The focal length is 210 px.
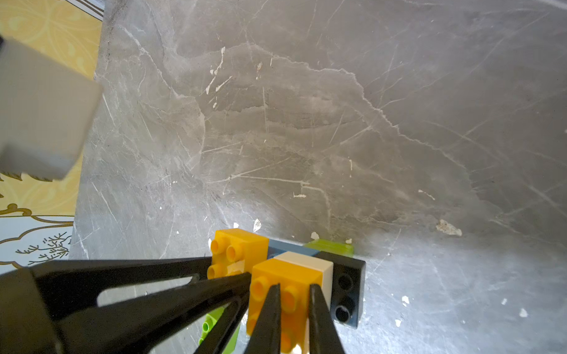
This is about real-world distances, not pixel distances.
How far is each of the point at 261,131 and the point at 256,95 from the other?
0.118 ft

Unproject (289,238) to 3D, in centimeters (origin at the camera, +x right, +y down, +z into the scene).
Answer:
(0.6, 5.0, 18.1)

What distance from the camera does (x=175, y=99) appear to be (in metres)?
0.27

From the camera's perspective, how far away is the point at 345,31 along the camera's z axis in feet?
0.56

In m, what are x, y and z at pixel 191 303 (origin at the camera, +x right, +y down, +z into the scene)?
(-0.036, 0.046, 0.083)

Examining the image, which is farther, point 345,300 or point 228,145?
point 228,145

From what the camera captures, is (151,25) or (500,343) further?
(151,25)

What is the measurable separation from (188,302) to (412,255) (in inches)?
5.41

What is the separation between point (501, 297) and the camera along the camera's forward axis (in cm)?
11.6

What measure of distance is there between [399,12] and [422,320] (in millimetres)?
206

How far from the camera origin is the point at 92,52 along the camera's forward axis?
0.43 m

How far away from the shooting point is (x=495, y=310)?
4.59 inches

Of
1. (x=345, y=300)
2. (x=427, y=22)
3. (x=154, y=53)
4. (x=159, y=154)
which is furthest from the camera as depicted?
(x=154, y=53)

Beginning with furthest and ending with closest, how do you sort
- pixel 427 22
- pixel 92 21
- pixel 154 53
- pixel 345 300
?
pixel 92 21 → pixel 154 53 → pixel 427 22 → pixel 345 300

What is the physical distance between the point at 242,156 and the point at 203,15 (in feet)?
0.58

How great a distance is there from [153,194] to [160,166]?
0.117 ft

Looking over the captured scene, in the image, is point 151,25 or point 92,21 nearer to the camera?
point 151,25

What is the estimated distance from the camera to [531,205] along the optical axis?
113 millimetres

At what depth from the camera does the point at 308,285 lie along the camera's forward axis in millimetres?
83

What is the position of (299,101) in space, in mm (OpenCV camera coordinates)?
(15, -63, 187)

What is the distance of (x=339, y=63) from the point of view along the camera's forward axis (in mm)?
172

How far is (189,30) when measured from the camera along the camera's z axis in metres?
0.26

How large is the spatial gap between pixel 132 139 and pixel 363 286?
33.9cm
